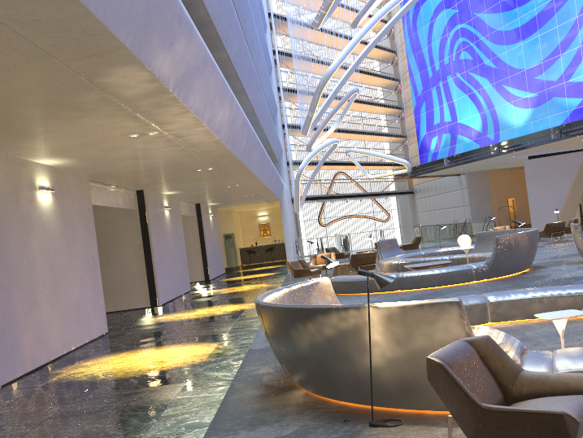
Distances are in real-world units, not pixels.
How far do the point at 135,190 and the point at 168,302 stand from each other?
362cm

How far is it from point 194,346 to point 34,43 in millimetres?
6939

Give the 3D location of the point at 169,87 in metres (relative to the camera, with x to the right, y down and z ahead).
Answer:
(-1.39, -1.50, 8.31)

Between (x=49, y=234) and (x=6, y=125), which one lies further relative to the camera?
(x=49, y=234)

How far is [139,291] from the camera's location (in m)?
21.2

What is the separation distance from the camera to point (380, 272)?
23.3 metres

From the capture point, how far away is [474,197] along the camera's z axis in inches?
2016

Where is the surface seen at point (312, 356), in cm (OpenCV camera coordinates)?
(19, 126, 659)

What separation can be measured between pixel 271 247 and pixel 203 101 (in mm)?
34184

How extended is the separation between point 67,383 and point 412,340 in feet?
19.5

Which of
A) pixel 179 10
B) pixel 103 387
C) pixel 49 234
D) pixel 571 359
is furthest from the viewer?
pixel 49 234

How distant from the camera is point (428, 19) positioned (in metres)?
43.5

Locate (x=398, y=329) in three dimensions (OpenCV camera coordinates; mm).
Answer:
(871, 894, 5808)

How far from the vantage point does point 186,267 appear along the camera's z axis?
26325mm

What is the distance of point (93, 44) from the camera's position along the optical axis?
621 centimetres

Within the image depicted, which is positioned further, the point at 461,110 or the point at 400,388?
the point at 461,110

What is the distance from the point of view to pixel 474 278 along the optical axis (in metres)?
16.0

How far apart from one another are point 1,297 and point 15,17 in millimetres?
6442

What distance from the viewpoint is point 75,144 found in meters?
11.5

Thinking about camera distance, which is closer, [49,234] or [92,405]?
[92,405]

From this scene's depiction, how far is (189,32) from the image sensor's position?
835 centimetres

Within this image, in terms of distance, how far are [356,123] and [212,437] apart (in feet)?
175

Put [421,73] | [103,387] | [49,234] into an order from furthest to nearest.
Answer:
[421,73] > [49,234] > [103,387]
